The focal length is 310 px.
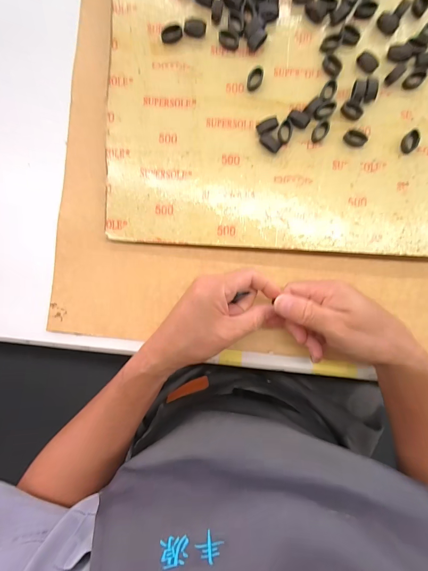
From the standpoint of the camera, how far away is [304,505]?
220 mm

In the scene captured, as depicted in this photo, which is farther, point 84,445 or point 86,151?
point 86,151

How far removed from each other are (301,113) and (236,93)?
7.0cm

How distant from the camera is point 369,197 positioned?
0.312 metres

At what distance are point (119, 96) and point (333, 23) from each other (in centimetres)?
22.6

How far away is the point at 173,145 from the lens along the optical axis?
315 mm

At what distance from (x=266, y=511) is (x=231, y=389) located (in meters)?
0.214

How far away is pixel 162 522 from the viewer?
204 mm

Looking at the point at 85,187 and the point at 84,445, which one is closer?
the point at 84,445

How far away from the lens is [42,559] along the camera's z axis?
20.0 centimetres

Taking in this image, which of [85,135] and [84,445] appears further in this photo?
[85,135]

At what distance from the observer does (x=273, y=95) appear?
1.027 ft

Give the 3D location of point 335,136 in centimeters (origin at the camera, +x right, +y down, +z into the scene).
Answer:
(12.3, -15.2, 31.1)

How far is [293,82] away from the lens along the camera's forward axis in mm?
312

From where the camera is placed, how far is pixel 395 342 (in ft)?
0.833

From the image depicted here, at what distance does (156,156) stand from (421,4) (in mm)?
305

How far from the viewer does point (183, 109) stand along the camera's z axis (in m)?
0.313

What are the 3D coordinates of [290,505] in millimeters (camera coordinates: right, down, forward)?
(55, 157, 219)

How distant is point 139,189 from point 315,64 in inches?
8.62

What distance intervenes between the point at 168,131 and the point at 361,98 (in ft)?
0.637

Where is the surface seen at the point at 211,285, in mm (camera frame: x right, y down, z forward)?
(-3, 0, 266)
